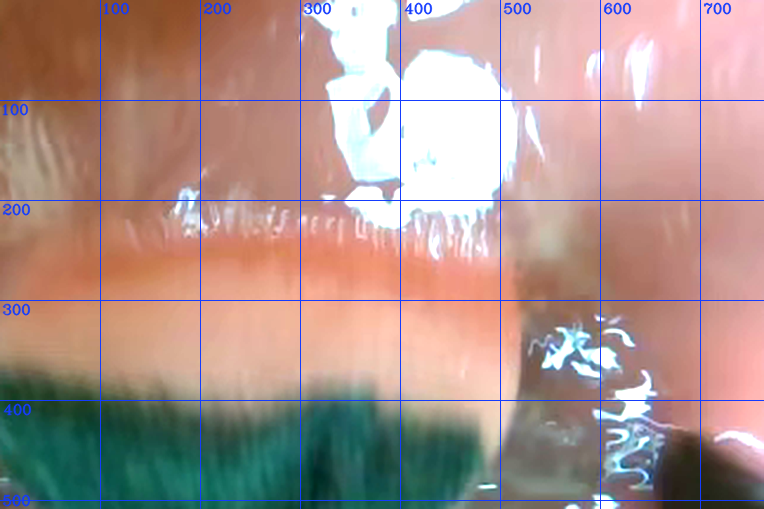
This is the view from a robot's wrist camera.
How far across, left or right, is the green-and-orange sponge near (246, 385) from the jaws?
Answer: left: 0.006 meters
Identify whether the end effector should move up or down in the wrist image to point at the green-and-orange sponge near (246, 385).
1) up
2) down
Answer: 1) up
